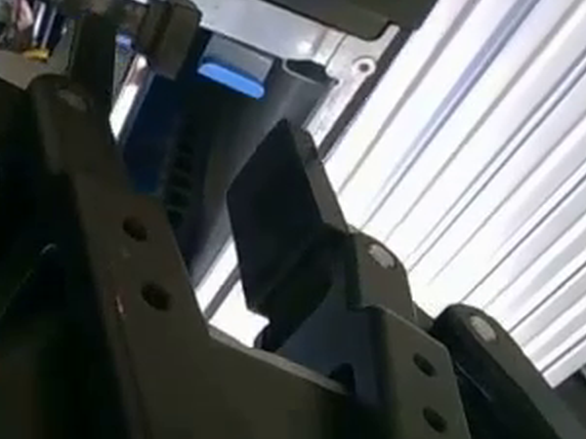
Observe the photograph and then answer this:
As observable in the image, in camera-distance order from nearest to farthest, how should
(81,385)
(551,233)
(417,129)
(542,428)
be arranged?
(81,385)
(542,428)
(417,129)
(551,233)

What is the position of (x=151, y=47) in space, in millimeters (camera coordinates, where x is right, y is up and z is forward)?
(-26, 32, 140)

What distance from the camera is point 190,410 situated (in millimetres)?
71

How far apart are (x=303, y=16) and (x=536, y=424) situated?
0.09m

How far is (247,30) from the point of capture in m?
0.16

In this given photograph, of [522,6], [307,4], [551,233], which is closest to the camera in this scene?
[307,4]

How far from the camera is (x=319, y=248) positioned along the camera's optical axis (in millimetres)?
124

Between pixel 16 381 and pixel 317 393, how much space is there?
3.5cm

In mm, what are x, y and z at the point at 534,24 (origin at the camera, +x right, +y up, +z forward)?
(106, 88, 357)

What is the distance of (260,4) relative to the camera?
0.514 ft

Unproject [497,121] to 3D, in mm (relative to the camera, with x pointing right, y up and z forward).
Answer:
(99, 49, 396)

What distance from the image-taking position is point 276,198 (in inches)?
5.47

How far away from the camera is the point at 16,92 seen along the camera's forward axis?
0.346 ft

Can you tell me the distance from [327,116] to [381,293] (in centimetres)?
7.5

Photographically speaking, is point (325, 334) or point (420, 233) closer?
point (325, 334)

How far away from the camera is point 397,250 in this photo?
465 millimetres

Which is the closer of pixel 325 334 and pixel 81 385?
pixel 81 385

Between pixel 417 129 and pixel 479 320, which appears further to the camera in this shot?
pixel 417 129

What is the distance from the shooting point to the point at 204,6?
0.516 ft

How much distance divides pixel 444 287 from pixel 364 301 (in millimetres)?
389

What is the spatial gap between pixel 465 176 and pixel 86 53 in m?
0.32

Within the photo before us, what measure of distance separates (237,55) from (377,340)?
0.10 m

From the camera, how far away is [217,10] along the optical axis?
15.8cm
